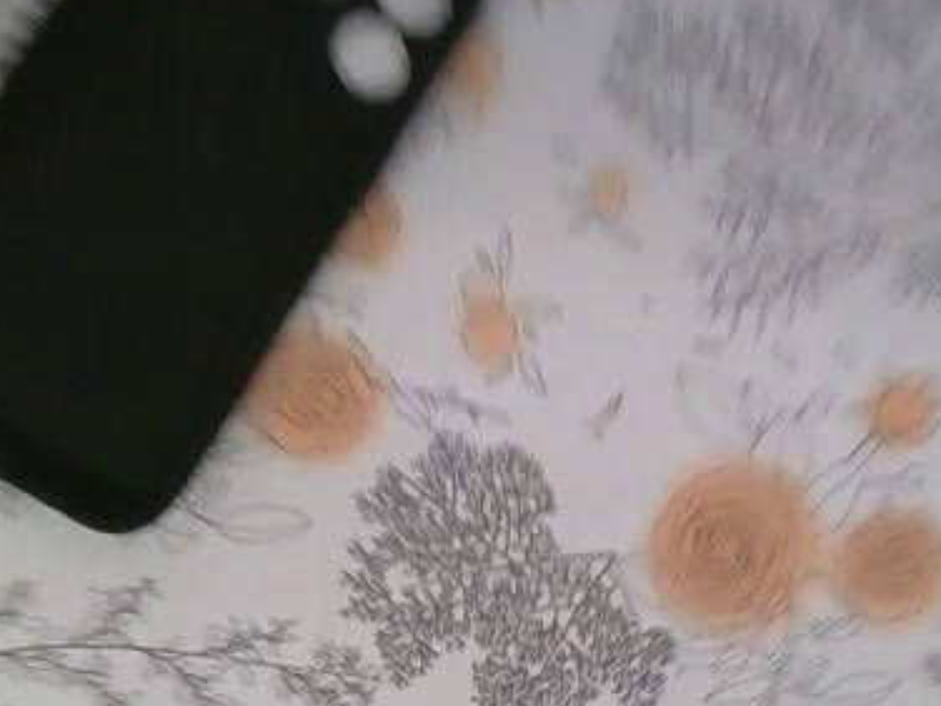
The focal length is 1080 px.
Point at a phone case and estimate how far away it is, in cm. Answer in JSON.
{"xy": [86, 289], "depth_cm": 22.9}
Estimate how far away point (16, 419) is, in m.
0.228
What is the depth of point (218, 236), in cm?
23.2
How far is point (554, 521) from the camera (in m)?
0.250
